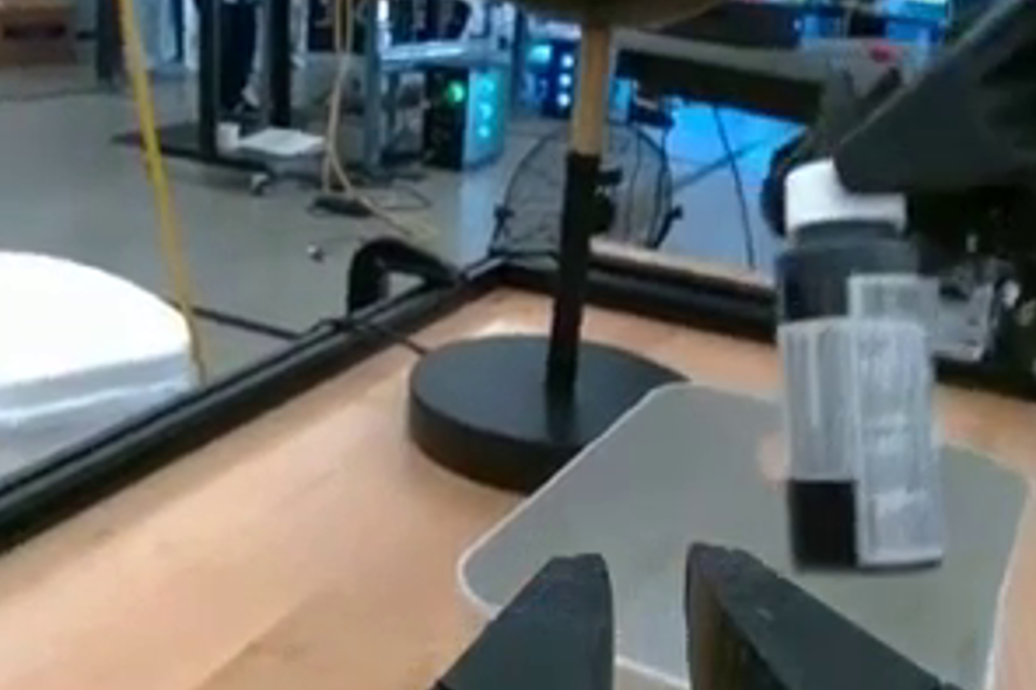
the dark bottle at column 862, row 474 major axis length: 0.087m
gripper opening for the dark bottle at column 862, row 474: 0.034m
